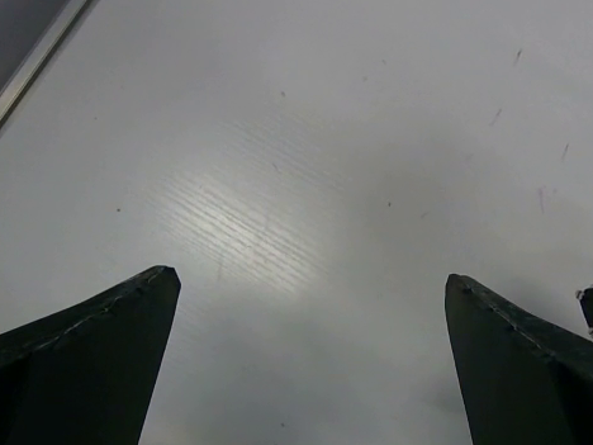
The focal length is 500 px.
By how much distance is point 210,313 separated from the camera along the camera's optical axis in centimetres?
35.3

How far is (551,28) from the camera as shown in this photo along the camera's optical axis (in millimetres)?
406

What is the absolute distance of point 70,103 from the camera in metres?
0.364

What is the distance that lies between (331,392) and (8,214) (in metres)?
0.255

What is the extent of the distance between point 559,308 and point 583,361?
34.0 cm

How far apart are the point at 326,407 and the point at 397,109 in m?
0.229

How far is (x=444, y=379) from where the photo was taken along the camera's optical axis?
359mm

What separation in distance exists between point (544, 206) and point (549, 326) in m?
0.325

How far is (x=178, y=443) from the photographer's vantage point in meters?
0.340

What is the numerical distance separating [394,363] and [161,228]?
193 mm

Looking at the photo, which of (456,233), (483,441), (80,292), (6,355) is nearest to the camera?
(6,355)

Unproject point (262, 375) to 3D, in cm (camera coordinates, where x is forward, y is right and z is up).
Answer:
(35.0, -2.3, -10.8)

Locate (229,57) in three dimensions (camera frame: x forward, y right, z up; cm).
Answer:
(37.9, -4.9, 12.4)

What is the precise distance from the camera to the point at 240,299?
35.5 centimetres

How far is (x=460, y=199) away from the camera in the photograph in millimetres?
379

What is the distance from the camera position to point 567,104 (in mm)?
398

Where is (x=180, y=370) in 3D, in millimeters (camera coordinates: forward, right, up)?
(346, -79, -102)

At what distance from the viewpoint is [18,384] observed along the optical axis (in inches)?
3.08

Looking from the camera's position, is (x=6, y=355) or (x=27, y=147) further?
(x=27, y=147)

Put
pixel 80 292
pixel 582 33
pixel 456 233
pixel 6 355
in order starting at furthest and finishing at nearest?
1. pixel 582 33
2. pixel 456 233
3. pixel 80 292
4. pixel 6 355

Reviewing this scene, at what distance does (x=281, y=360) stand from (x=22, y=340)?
274 millimetres

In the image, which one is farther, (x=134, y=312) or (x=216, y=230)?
(x=216, y=230)

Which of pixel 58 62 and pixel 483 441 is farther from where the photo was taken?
pixel 58 62
